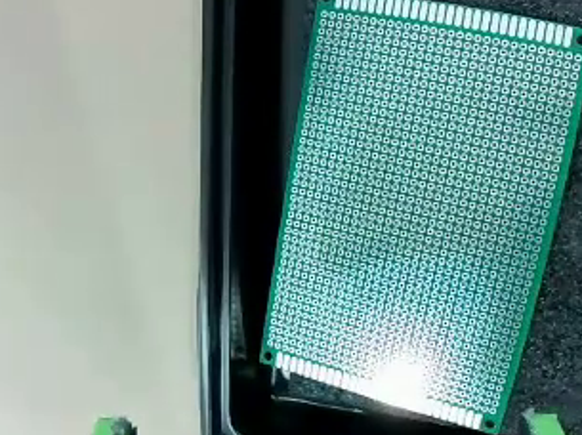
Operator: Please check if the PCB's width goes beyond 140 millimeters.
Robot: No.
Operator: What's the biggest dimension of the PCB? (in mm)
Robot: About 122 millimeters.
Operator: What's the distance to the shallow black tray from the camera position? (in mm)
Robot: About 195 millimeters.
